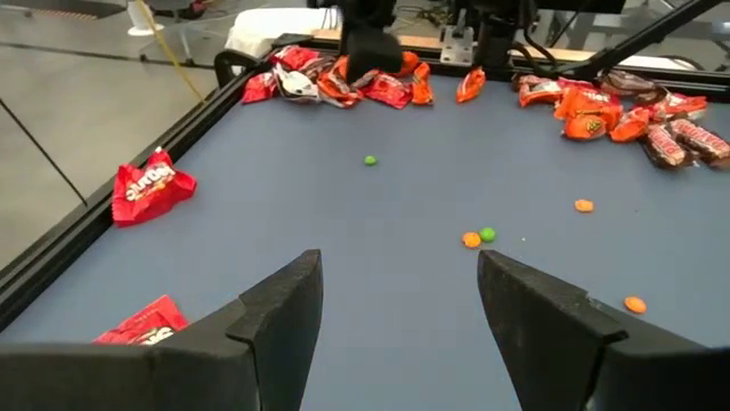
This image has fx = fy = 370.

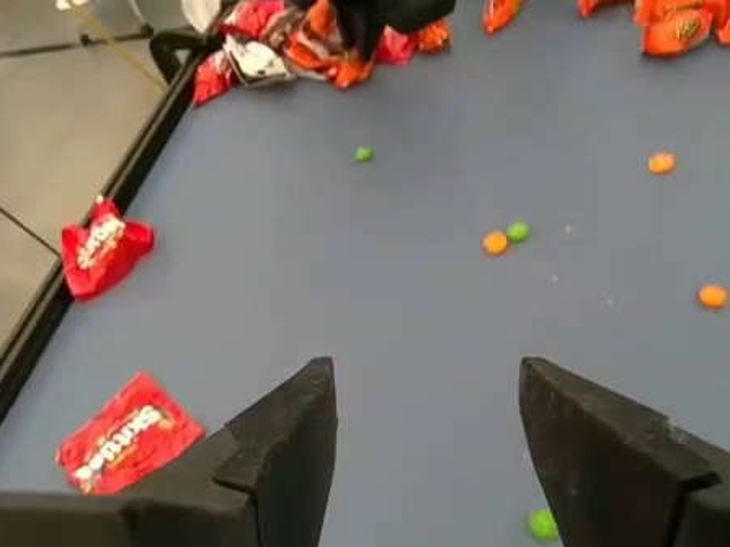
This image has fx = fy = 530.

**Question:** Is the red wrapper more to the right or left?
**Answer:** left

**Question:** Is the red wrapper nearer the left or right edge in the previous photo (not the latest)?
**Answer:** left

